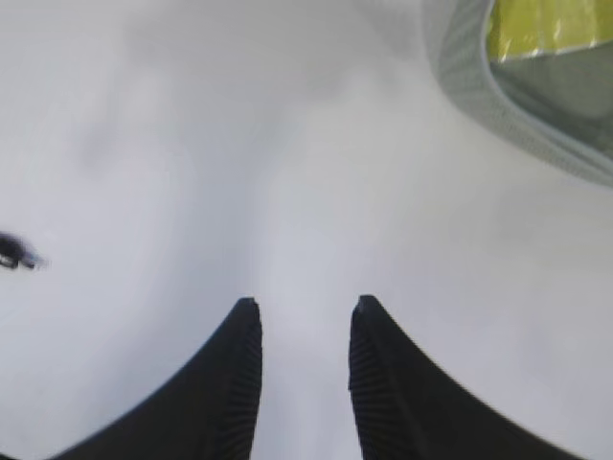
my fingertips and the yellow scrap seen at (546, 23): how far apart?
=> about 25.2 centimeters
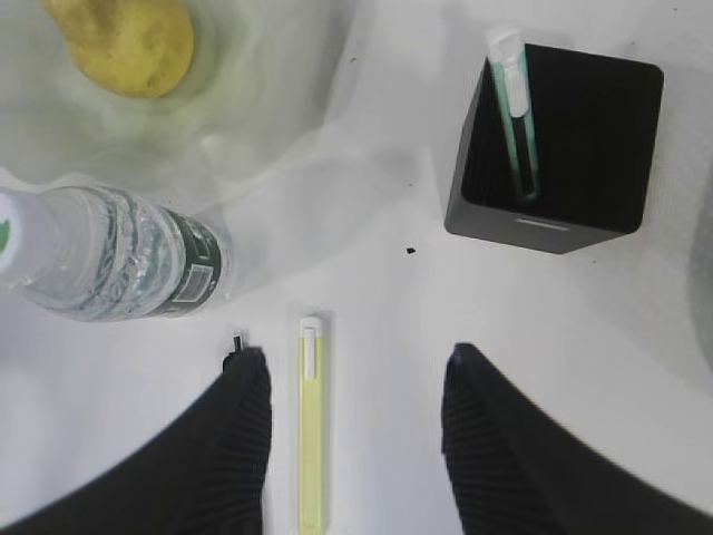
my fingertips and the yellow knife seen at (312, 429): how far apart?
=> about 22.2 centimeters
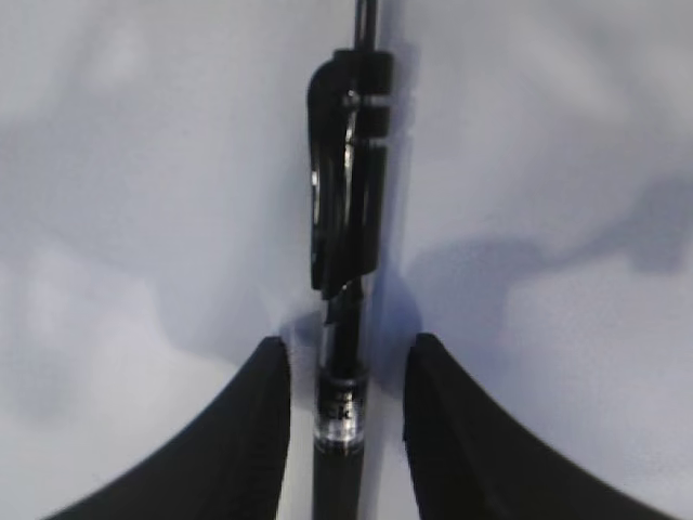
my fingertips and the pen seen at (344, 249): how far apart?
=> about 2.7 centimeters
